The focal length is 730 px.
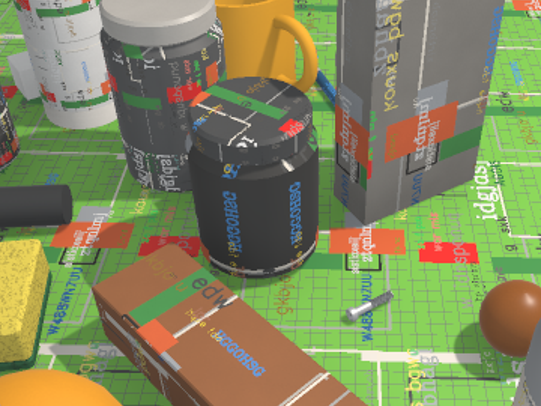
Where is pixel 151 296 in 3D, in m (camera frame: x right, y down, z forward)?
(-0.058, 0.046, 0.367)

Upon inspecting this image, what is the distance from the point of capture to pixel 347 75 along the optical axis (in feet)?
1.343

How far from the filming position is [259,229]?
15.47 inches

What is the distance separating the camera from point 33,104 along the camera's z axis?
0.577 m

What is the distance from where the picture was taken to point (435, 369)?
0.370 m

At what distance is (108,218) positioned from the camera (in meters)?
0.472

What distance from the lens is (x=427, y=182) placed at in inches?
18.20

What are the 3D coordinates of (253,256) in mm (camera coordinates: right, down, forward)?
(-9, 29, 406)

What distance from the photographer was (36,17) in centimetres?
49.5

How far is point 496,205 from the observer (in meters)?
0.466

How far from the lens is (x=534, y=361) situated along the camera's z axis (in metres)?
0.244

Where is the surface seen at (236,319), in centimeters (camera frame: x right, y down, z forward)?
(-1.6, 5.6, 35.3)
